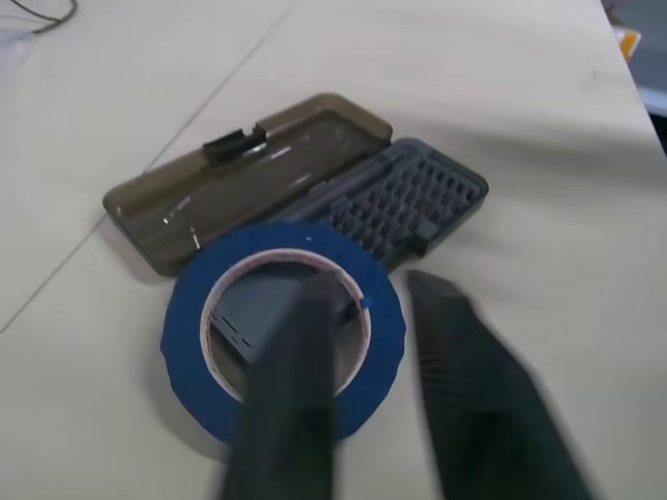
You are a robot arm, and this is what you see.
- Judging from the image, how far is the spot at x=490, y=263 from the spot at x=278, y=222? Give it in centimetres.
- 13.3 cm
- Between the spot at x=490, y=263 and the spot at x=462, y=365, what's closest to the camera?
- the spot at x=462, y=365
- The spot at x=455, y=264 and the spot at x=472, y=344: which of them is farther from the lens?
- the spot at x=455, y=264
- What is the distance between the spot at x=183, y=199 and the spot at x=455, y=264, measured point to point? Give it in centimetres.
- 17.9 cm
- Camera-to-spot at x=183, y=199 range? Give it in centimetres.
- 27.0 cm
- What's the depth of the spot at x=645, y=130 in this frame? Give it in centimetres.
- 36.7 cm
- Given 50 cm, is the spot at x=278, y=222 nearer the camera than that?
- yes
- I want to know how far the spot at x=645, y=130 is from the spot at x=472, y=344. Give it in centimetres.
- 41.1 cm
